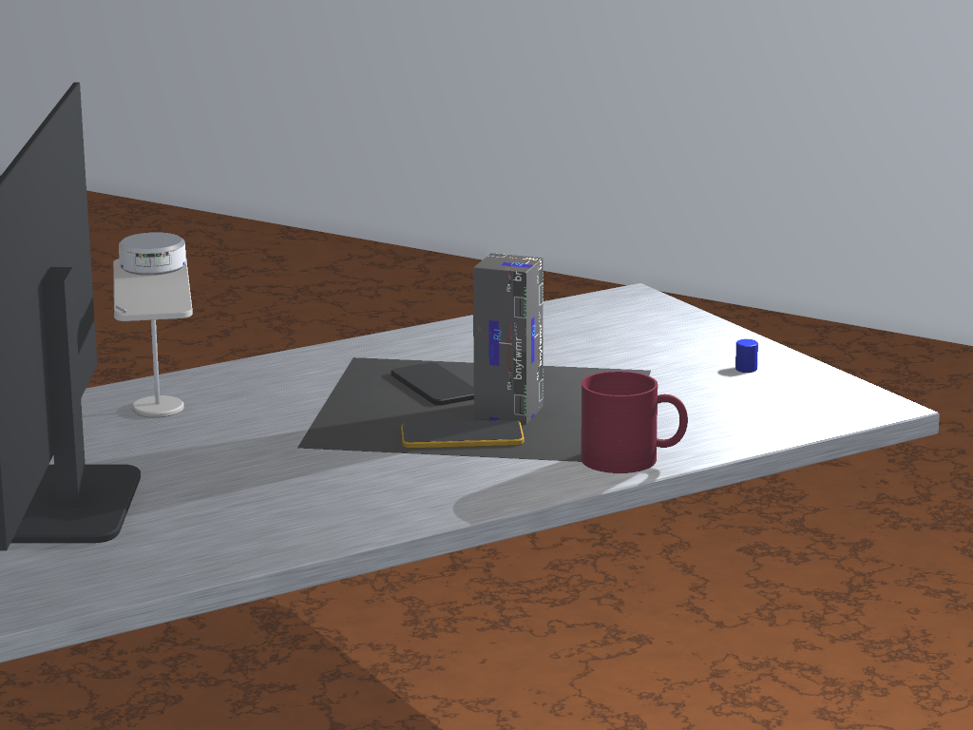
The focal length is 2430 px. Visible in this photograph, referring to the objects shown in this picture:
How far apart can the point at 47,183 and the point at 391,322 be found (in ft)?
10.37

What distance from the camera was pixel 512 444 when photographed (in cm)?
298.2

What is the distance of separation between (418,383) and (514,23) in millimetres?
3082

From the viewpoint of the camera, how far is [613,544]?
4.59 metres

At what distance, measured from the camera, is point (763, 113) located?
5817 millimetres

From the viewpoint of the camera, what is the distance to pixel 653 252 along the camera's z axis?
6093mm

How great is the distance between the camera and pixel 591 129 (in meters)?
6.09

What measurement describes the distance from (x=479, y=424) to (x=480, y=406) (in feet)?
0.13

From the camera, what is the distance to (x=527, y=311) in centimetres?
301.0

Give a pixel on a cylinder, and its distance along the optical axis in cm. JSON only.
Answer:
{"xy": [746, 355], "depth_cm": 322.8}

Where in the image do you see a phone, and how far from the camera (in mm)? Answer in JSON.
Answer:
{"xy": [434, 383], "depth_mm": 3178}

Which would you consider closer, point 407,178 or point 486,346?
point 486,346

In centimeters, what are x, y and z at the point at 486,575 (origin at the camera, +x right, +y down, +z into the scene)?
(-0.1, 38.6, 445.9)

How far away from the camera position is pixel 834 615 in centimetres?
428.6

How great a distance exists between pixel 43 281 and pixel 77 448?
0.670 feet

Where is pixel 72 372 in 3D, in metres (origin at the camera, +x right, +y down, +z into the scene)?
(-0.467, 0.008, 2.741)

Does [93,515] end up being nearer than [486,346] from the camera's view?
Yes

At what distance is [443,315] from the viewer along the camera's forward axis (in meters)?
5.94

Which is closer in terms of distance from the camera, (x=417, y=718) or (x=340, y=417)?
(x=340, y=417)
